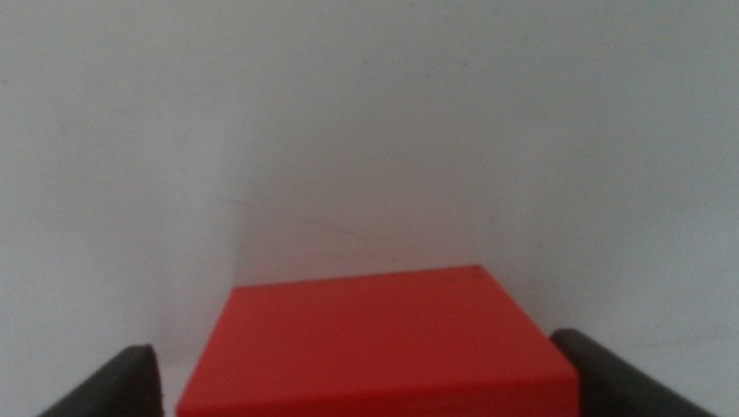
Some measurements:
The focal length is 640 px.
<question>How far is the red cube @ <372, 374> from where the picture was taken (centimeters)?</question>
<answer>Approximately 8.8 cm</answer>
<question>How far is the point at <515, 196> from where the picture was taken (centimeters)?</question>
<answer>Approximately 12.7 cm</answer>
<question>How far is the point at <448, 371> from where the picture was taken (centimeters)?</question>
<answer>Approximately 8.9 cm</answer>
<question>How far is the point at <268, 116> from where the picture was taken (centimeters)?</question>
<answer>Approximately 12.2 cm</answer>
